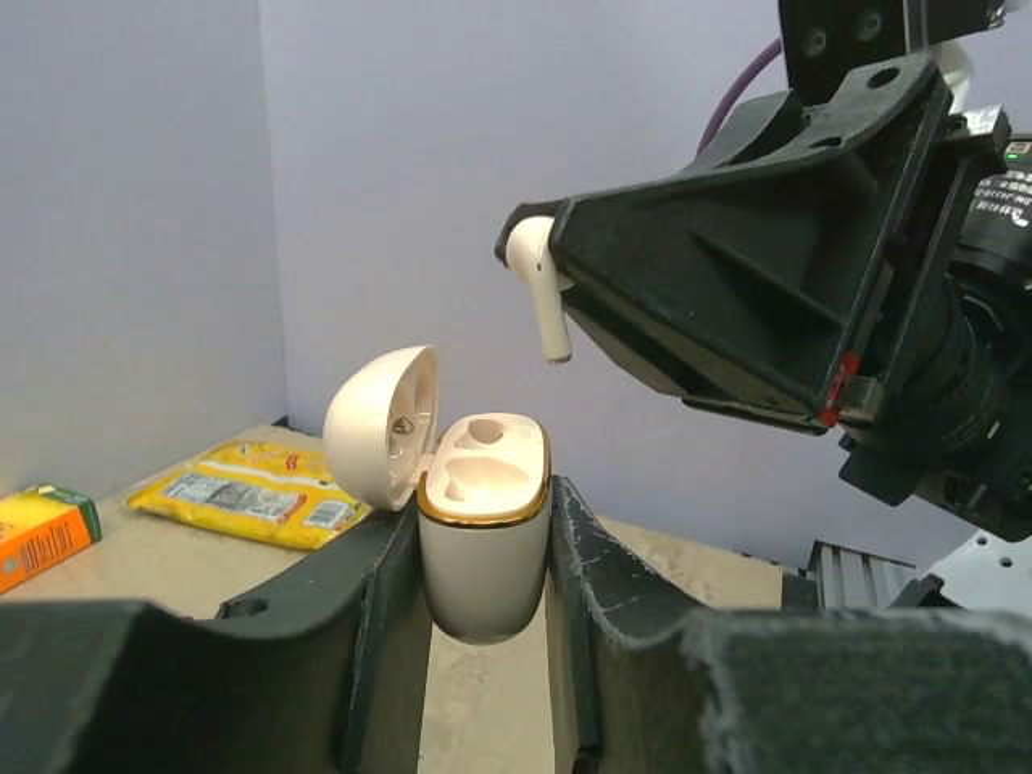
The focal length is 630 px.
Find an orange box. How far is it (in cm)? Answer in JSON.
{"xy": [49, 523], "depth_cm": 56.2}
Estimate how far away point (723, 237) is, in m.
0.145
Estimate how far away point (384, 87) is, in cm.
72.2
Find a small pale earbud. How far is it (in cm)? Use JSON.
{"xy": [528, 257], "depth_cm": 12.7}
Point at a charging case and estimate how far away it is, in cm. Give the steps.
Location: (481, 491)
Edges: (373, 361), (539, 596)
Size in the image = sqrt((539 - 373)**2 + (596 - 361)**2) = 288 px
True size ~ 5.2 cm
Distance = focal length * true size / size in the image = 630 * 5.2 / 288 = 11.4 cm
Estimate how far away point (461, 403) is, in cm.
80.9
